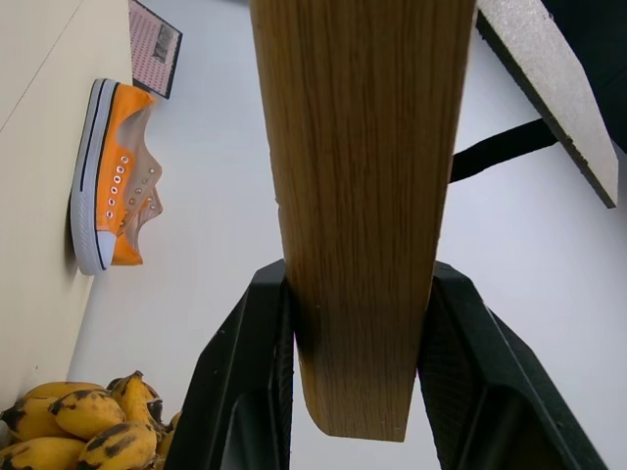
In terms of distance to the camera, between the surface at (86, 158) and the surface at (504, 46) the larger belongs to the surface at (86, 158).
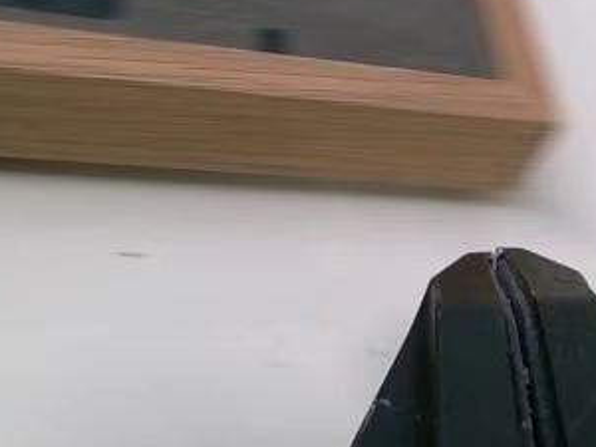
In terms of distance to the camera, between the surface at (467, 144) and the surface at (519, 378) the larger belongs to the surface at (467, 144).
